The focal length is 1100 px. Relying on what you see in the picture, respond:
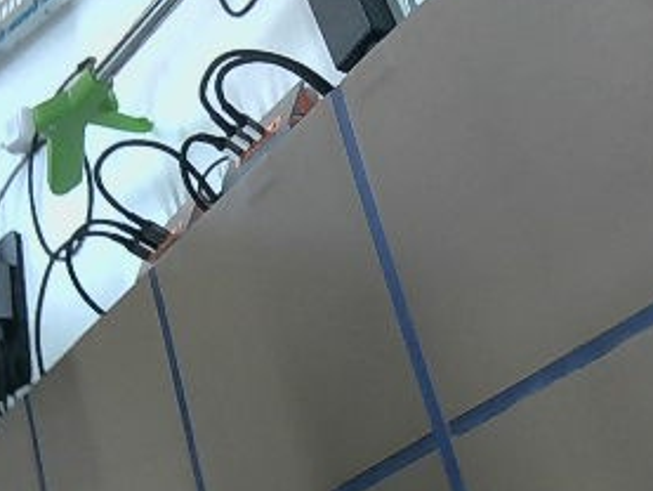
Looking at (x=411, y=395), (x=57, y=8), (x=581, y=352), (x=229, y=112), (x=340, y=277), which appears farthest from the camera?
(x=57, y=8)

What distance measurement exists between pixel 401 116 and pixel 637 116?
0.540 ft

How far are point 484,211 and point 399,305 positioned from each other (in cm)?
8.2

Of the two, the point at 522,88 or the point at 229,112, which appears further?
the point at 229,112

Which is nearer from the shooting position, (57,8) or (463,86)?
(463,86)

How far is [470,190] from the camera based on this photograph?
60.5cm

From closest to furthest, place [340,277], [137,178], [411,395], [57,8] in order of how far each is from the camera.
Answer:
1. [411,395]
2. [340,277]
3. [137,178]
4. [57,8]

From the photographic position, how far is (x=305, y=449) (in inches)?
27.28

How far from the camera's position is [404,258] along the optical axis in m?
0.640

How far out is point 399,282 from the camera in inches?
25.26

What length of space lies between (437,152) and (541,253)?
9.8 cm

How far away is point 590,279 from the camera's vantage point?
538 millimetres

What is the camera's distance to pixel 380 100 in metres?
0.668

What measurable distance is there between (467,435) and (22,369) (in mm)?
694

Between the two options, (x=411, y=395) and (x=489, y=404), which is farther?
(x=411, y=395)

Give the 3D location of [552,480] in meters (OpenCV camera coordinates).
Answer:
(0.114, 0.118, 0.543)

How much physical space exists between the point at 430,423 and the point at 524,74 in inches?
7.80

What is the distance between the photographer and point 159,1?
0.871 metres

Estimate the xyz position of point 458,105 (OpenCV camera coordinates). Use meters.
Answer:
(0.074, -0.078, 0.617)

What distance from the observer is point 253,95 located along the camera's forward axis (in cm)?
87.4

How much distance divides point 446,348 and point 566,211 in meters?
0.108

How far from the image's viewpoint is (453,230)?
2.006ft

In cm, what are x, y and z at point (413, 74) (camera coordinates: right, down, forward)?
(5.1, -10.0, 64.8)
